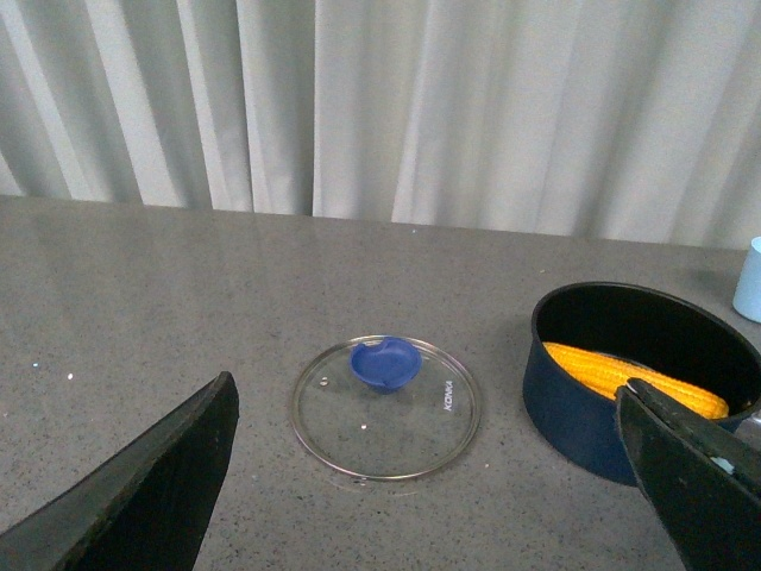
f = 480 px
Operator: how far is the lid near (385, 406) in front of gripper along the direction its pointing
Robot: Around 9.4 inches.
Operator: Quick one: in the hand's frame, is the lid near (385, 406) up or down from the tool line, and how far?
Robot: 9.0 inches down.
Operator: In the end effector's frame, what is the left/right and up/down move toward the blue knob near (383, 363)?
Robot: 0.2 inches to the left / 7.1 inches down.
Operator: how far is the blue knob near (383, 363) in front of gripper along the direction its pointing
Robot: Around 9.4 inches.
